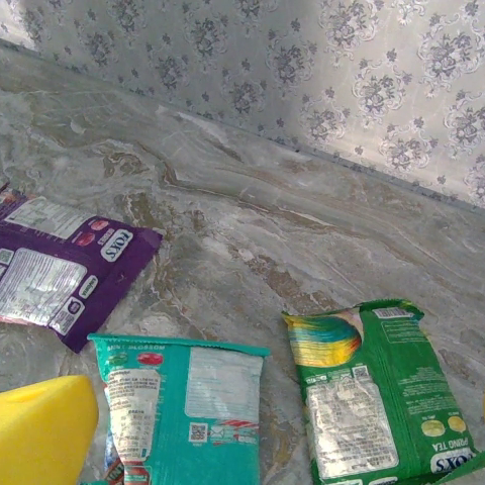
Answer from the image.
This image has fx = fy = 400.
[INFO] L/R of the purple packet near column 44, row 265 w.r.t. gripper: Left.
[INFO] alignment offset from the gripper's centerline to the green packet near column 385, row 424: Right by 7.2 cm, then down by 17.3 cm.
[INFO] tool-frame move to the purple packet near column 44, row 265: Left by 20.5 cm, then down by 8.7 cm, then forward by 22.3 cm.
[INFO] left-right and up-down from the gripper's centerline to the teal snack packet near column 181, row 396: Left by 7.3 cm, then down by 13.9 cm.
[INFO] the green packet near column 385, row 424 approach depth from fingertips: 13.5 cm.
